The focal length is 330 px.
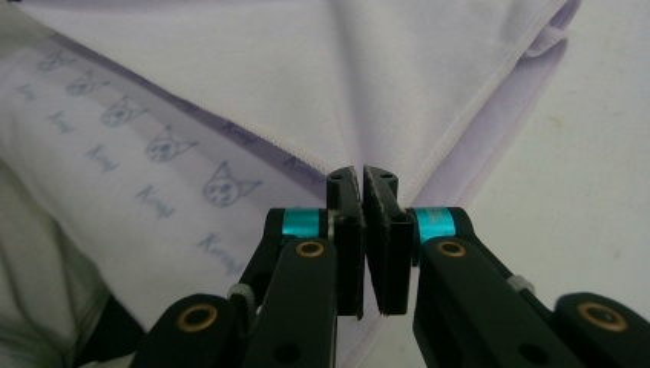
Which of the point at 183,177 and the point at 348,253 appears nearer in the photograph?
the point at 348,253

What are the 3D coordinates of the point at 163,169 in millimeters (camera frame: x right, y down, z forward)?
(-92, -8, 189)

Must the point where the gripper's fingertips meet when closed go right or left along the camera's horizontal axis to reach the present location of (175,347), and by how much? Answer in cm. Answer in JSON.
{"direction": "left", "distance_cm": 3.1}

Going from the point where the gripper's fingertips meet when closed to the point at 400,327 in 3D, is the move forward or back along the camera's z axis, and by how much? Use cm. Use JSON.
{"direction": "forward", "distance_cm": 2.0}

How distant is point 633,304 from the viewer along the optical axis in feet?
0.44

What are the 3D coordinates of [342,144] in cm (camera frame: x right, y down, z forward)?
(0.9, -1.9, 16.7)

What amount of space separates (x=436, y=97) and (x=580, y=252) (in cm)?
9.9

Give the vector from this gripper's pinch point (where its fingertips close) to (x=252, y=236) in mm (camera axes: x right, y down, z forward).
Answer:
(-44, 19, 48)

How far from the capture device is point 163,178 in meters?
0.18

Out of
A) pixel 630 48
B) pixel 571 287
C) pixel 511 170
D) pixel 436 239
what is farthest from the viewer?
pixel 630 48

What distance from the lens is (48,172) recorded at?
0.20m

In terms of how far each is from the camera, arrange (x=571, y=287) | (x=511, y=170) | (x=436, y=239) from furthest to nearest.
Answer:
(x=511, y=170) → (x=571, y=287) → (x=436, y=239)

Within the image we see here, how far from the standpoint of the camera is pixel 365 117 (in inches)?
6.84

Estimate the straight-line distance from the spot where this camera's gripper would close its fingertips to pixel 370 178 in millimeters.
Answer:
17

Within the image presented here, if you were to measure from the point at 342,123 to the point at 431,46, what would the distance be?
3.14 inches

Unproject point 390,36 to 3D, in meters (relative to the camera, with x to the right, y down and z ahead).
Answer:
(0.041, -0.092, 0.207)

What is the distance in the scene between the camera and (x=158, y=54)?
233 mm

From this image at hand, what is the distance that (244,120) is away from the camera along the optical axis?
7.36 inches

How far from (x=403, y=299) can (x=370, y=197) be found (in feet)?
0.09

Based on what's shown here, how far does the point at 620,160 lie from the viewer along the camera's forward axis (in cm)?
17.8

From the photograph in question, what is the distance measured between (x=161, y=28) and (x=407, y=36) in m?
0.18

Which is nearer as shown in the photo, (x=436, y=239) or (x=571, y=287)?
(x=436, y=239)

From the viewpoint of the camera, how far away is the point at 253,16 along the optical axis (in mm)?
253

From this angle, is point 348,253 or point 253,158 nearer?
point 348,253

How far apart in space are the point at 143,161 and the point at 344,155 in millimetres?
119

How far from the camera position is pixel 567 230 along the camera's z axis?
155 mm

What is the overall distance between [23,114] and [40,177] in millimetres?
60
